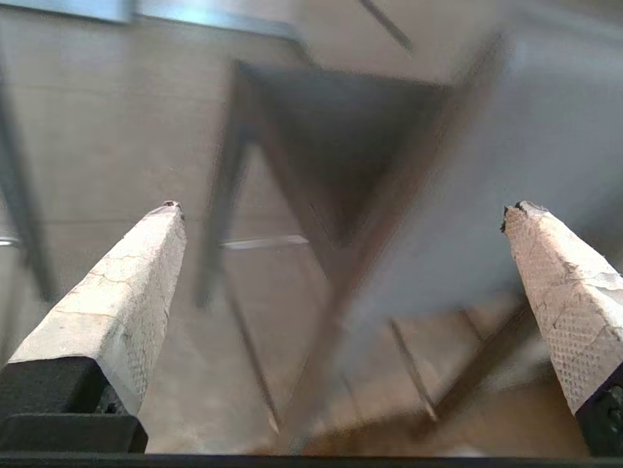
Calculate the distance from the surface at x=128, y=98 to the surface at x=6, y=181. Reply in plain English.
Somewhere around 91.5 centimeters.

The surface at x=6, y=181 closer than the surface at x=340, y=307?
no

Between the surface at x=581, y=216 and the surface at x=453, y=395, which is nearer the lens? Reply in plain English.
The surface at x=581, y=216 is the nearer one.

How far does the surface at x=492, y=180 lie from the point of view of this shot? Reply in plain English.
I'd estimate 25.0 centimeters.

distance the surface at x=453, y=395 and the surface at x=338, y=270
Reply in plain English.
The distance is about 46.9 centimeters.

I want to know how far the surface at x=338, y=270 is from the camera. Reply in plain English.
Somewhere near 36.8 centimeters.

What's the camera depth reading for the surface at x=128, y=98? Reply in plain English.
Around 138.4 centimeters.

